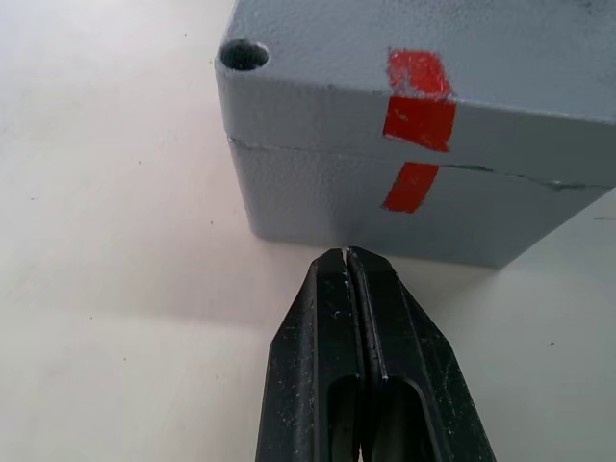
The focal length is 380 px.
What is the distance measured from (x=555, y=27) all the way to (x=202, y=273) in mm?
96

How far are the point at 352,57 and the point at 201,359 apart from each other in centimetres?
7.6

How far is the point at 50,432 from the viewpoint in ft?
0.280

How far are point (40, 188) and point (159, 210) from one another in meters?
0.040

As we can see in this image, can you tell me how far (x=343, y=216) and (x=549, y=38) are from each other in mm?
51

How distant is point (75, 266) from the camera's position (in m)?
0.104

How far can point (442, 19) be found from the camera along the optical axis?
6.7 centimetres

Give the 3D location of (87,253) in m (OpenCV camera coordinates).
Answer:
(-0.062, 0.007, 0.106)

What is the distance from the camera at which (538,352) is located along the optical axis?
0.311 ft

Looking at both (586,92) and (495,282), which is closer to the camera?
(586,92)

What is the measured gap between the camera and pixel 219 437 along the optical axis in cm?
8.5

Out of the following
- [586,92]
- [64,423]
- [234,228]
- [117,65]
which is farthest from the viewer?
[117,65]

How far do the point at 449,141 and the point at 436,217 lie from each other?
0.024 m

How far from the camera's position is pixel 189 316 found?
9.8cm

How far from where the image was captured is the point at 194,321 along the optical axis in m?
0.098

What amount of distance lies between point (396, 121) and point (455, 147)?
0.039ft

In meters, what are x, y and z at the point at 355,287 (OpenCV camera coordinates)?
(0.010, 0.012, 0.078)

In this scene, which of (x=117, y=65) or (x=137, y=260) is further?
(x=117, y=65)

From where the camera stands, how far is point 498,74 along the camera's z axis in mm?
61

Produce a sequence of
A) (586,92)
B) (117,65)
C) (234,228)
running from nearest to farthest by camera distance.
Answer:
(586,92) < (234,228) < (117,65)

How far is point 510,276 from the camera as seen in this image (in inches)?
4.11

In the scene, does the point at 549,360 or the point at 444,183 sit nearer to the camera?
the point at 444,183

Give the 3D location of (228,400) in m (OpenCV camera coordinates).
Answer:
(-0.019, 0.041, 0.089)
